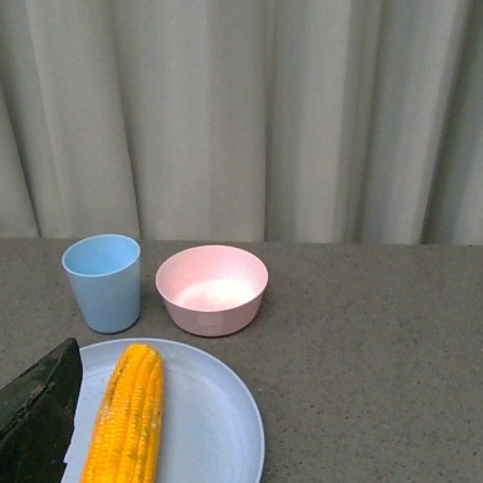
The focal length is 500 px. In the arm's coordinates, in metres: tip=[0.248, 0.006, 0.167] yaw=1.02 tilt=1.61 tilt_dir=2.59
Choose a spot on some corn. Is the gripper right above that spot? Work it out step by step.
Corn: pixel (117, 481)
Going straight down, the gripper lands: below the image
Offset right in the image ≈ -0.092 m
Offset up in the image ≈ 0.134 m
Image right, in the arm's axes = (cos(yaw), sin(yaw)) = (cos(1.02), sin(1.02)) = (0.523, 0.852)
Image up, in the arm's axes = (-sin(yaw), cos(yaw)) = (-0.852, 0.523)
Move = offset right * image right + offset up * image up = -0.092 * (0.523, 0.852) + 0.134 * (-0.852, 0.523) = (-0.162, -0.008) m
Target = tip + move = (0.248, 0.006) + (-0.162, -0.008) = (0.086, -0.002) m
Distance to move = sqrt((-0.162)^2 + (-0.008)^2) = 0.162 m
Lined up (within 0.02 m)? 0.162 >= 0.02, so no
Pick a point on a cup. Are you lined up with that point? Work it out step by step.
Cup: pixel (115, 282)
Going straight down, the gripper lands: below the image
Offset right in the image ≈ -0.132 m
Offset up in the image ≈ 0.331 m
Image right, in the arm's axes = (cos(yaw), sin(yaw)) = (cos(1.02), sin(1.02)) = (0.523, 0.852)
Image up, in the arm's axes = (-sin(yaw), cos(yaw)) = (-0.852, 0.523)
Move = offset right * image right + offset up * image up = -0.132 * (0.523, 0.852) + 0.331 * (-0.852, 0.523) = (-0.351, 0.061) m
Target = tip + move = (0.248, 0.006) + (-0.351, 0.061) = (-0.103, 0.067) m
Distance to move = sqrt((-0.351)^2 + 0.061^2) = 0.356 m
Lined up (within 0.02 m)? 0.356 >= 0.02, so no
